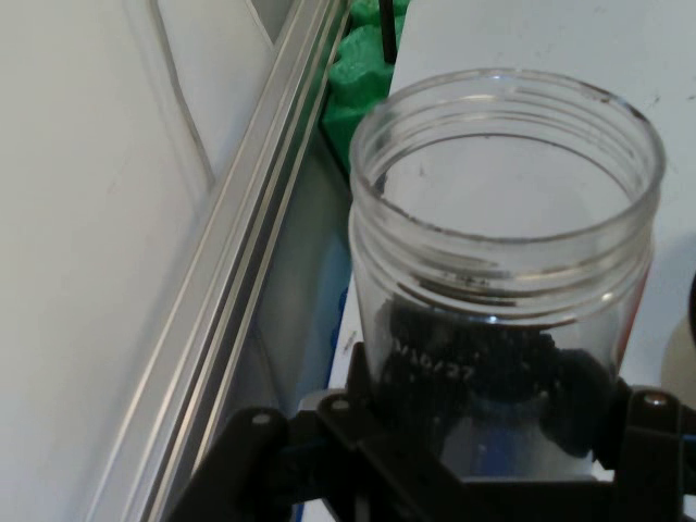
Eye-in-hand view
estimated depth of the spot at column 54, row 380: 0.503m
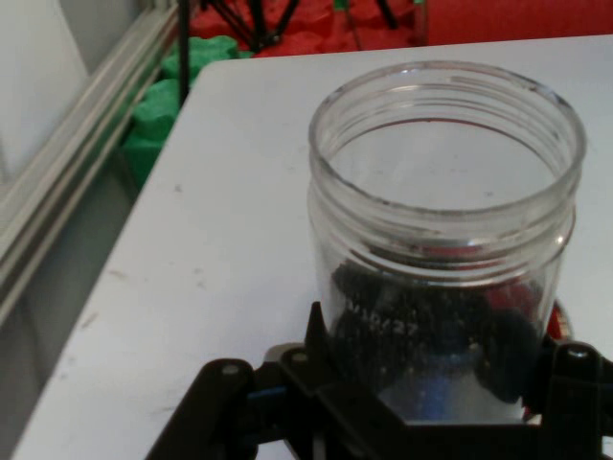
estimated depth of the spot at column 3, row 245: 0.602m
